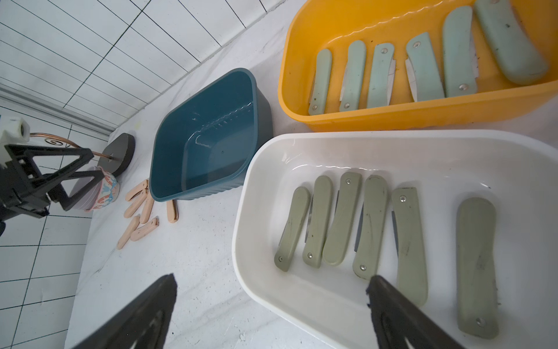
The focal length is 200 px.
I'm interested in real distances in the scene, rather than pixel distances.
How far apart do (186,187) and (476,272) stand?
0.418 meters

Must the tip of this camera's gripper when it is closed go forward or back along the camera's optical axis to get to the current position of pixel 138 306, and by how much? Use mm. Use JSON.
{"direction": "back", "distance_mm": 23}

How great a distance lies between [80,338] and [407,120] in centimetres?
81.3

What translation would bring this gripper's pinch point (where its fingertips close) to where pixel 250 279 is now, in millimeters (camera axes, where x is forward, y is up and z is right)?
(115, -54, -22)

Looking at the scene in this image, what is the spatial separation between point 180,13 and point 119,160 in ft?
1.356

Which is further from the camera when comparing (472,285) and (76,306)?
(76,306)

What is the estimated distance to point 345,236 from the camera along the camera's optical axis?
0.211m

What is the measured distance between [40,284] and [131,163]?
15.71 inches

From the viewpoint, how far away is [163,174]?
1.254 ft

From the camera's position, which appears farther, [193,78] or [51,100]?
[51,100]

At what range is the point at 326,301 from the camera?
20.4cm

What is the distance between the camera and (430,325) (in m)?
0.064

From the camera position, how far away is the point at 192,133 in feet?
1.362

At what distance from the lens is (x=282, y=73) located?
0.242 m

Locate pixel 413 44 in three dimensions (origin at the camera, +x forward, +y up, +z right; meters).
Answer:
(0.218, 0.135, 0.160)

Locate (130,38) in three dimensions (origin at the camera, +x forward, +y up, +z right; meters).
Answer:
(0.457, 0.297, -0.328)

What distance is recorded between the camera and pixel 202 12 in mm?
416

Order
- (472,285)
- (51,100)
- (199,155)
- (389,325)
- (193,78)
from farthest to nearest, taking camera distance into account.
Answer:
(51,100)
(193,78)
(199,155)
(472,285)
(389,325)

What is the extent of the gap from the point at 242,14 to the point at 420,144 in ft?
1.439

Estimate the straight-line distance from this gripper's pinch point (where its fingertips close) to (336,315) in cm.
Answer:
12.8

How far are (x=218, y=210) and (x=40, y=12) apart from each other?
0.535 m

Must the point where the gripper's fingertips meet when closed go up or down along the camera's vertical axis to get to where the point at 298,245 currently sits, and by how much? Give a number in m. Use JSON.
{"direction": "down", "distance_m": 0.032}

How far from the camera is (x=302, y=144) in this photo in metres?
0.222

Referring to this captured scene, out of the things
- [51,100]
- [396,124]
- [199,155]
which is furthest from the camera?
[51,100]

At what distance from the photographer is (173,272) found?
0.363m

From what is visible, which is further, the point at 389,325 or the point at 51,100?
the point at 51,100

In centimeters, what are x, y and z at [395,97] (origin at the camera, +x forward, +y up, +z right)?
(22.2, 8.2, 14.2)
